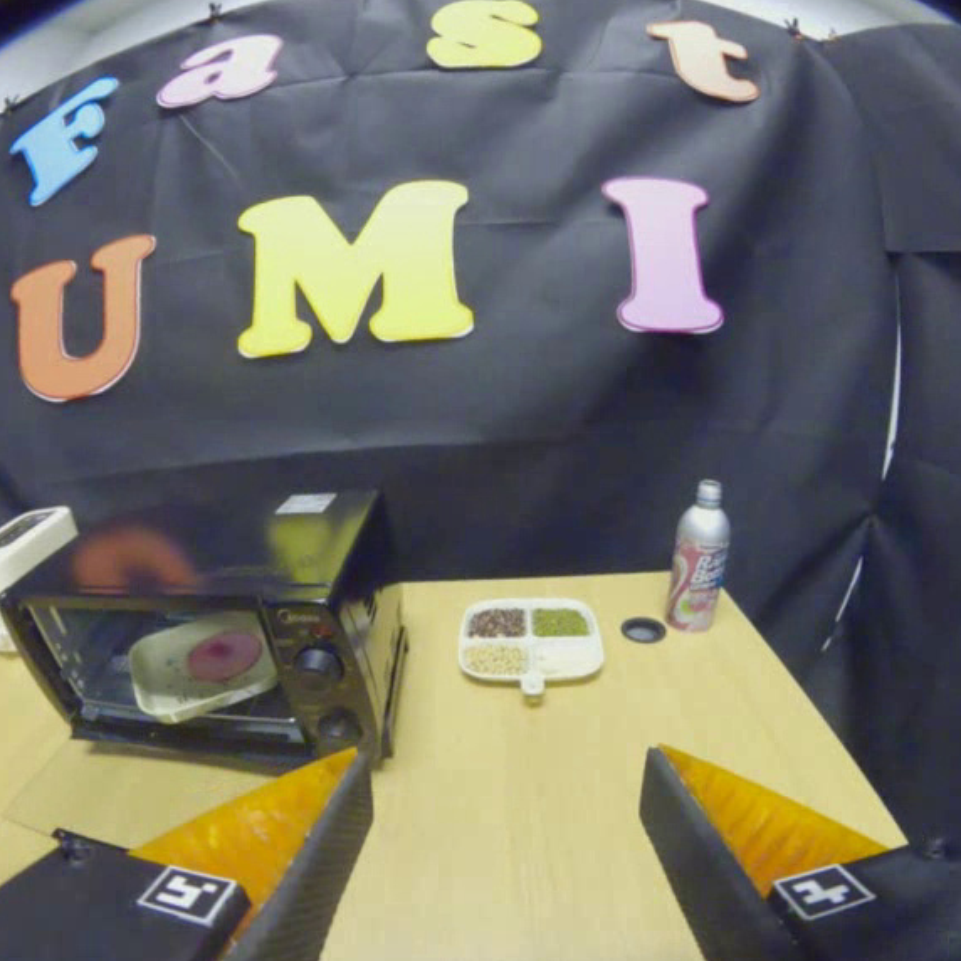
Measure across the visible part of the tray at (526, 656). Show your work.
True size ≈ 15.7 cm
Edge pixels: (457, 647), (602, 647)
Apparent size = 602 − 457 = 145 px
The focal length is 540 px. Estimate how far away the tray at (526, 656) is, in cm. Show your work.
Distance from the camera = focal length × true size ÷ apparent size = 540 × 15.7 ÷ 145 = 58.5 cm
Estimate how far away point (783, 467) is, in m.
0.763
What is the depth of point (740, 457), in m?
0.758
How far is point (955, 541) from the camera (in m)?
0.589
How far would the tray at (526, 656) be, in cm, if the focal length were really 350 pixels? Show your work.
Distance from the camera = focal length × true size ÷ apparent size = 350 × 15.7 ÷ 145 = 37.9 cm
